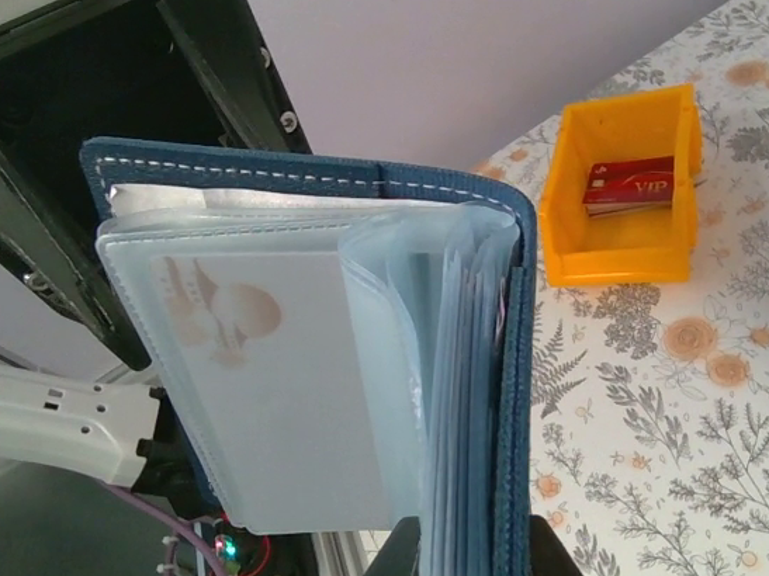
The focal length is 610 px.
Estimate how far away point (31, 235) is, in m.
0.134
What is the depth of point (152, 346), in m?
0.116
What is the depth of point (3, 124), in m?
0.147
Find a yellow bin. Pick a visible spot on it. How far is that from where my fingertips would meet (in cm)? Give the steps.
Where the fingertips would meet: pixel (480, 547), depth ≈ 9.5 cm
Yellow bin: pixel (629, 263), depth ≈ 50.3 cm
Forward = object depth - fingertip depth = 50.3 - 9.5 = 40.8 cm
Right of the fingertips ≈ 13.2 cm
Down from the fingertips ≈ -9.2 cm
Distance = √(forward² + right² + down²) = √(40.8² + 13.2² + (-9.2)²) = 43.9 cm
